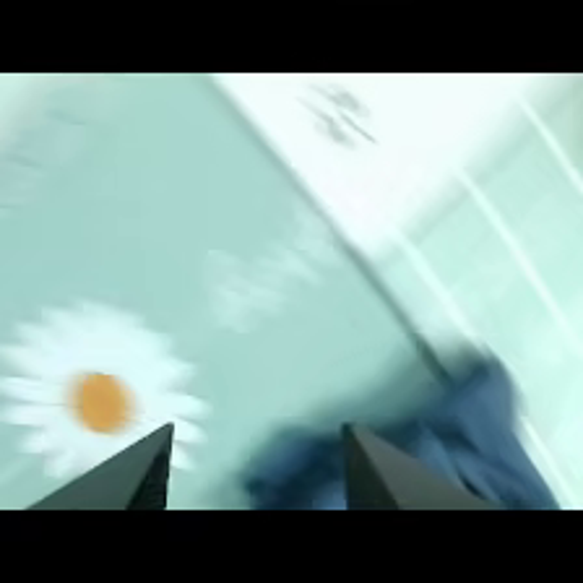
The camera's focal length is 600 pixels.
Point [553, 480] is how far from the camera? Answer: 0.400 m.
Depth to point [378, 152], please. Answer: 0.359 m.
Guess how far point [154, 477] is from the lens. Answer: 0.169 m.
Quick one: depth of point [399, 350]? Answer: 0.376 m.
